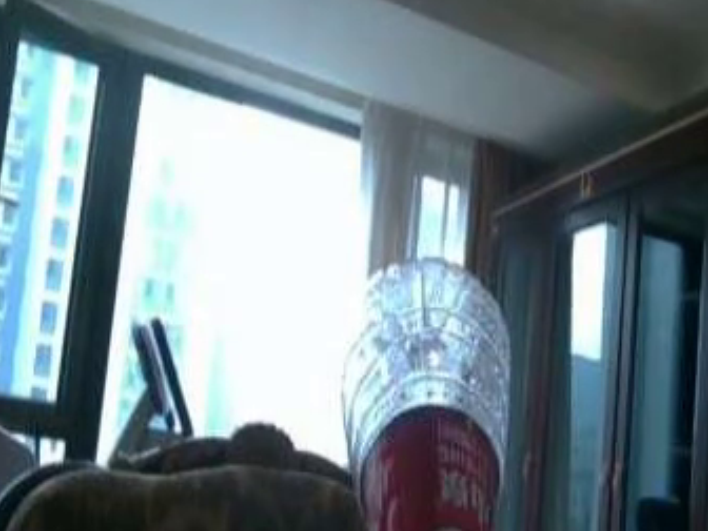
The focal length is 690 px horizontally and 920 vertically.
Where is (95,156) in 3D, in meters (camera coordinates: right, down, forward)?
(-0.997, -0.310, 2.748)

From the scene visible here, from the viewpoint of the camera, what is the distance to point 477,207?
2.981 metres

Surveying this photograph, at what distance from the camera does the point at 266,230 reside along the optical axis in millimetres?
2960

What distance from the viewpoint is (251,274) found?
2928 mm

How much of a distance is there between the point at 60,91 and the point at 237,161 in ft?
2.280

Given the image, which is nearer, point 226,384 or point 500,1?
point 500,1

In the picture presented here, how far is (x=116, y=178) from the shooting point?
276.4cm

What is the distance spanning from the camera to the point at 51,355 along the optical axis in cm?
260.4

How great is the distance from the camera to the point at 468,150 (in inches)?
118.84

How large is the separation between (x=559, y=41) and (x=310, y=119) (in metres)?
1.144

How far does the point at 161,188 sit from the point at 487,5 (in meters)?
1.402

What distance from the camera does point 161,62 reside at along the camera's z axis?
113.70 inches

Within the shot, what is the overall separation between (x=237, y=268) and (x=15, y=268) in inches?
32.56

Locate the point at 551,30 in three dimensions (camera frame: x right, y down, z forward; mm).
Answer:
(667, -588, 2338)

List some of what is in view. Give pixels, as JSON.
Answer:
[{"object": "dark cabinet", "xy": [683, 407]}, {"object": "clear plastic bottle", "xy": [426, 470]}]

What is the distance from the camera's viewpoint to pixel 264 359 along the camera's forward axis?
2.912 metres
